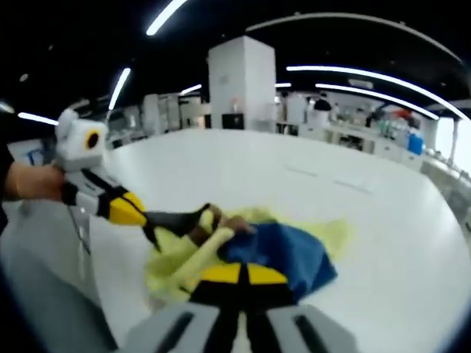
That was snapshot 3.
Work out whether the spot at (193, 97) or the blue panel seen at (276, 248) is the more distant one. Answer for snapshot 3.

spot at (193, 97)

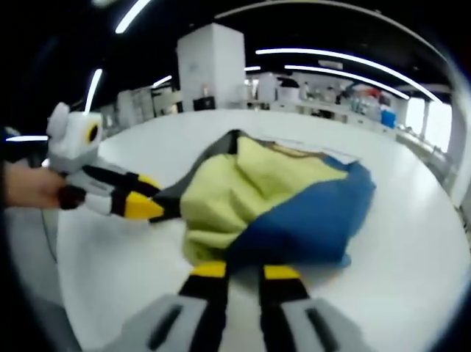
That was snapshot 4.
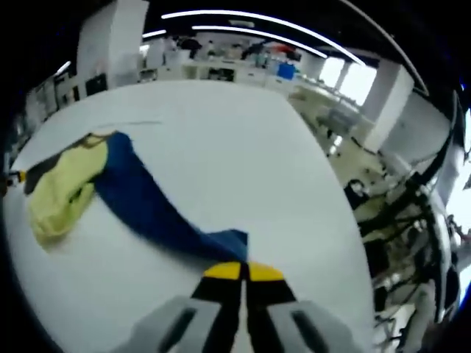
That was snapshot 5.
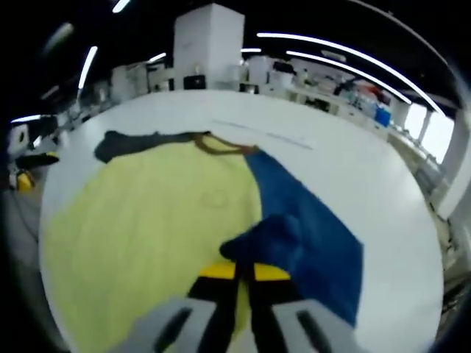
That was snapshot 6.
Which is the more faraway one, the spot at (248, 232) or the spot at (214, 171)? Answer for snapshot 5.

spot at (214, 171)

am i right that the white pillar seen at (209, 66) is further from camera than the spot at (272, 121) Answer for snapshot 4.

Yep.

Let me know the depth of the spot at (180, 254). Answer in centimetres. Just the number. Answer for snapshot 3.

16.5

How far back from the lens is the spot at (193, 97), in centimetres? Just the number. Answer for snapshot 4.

250.6

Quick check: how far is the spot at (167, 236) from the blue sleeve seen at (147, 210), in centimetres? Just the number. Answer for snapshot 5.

5.1

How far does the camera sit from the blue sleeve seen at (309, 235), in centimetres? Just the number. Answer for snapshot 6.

15.1

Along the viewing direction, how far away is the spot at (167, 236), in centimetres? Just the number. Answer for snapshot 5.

16.4

